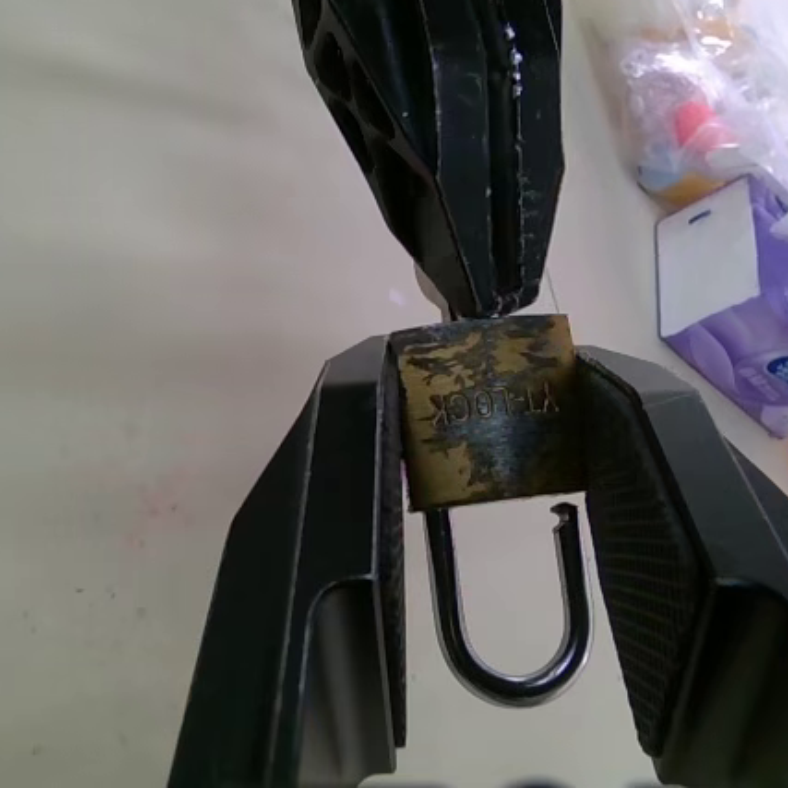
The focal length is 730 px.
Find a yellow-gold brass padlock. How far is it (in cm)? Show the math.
Position in the image: (491, 405)
Edge pixels: (479, 321), (500, 498)
Span in pixels = sqrt((500 - 479)^2 + (498 - 321)^2) = 178 px
Actual span ≈ 2.2 cm
Depth = focal length * actual span / span in pixels = 730 * 2.2 / 178 = 9.0 cm
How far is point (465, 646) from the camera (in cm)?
9.4
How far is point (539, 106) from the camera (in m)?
0.096
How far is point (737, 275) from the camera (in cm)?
34.2
